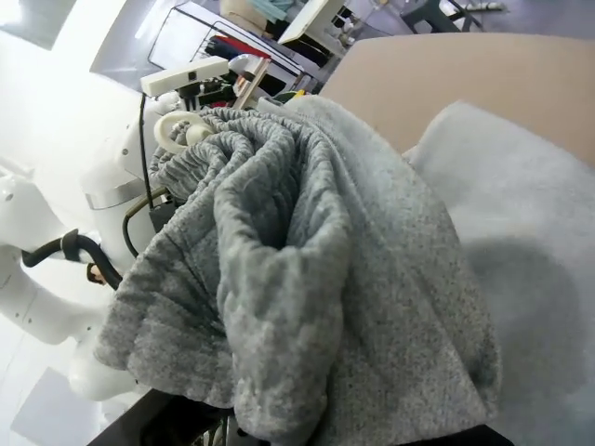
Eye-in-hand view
For this image, is the table at (465, 75) less than 0.46 m away from the camera? (yes/no) yes
Is the surface at (497, 177) or the surface at (227, 47) the nearer one? surface at (497, 177)
distance camera the surface at (50, 397)
Report lengths in metres. 0.77
Is the surface at (569, 250) more in the foreground than the surface at (162, 16)? (yes/no) yes
Tell me the distance between the camera and the surface at (28, 70). Report lengths in metres. 2.73
